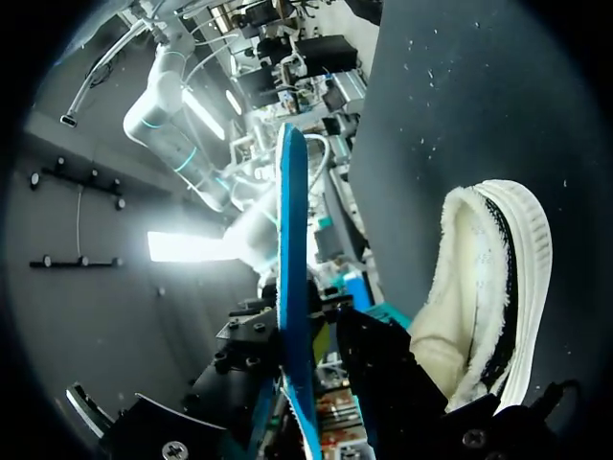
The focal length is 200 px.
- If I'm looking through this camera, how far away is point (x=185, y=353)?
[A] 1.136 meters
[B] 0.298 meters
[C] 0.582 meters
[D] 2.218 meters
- D
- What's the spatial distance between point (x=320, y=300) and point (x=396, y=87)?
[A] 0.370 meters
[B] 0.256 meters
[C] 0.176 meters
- B
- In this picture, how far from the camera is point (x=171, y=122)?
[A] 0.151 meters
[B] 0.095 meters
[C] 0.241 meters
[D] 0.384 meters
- D
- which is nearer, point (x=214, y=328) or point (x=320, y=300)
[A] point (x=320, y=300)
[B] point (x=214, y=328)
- A
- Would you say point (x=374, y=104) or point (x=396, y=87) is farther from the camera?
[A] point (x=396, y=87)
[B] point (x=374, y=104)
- B
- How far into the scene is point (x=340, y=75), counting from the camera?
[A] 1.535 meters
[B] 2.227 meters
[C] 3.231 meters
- A
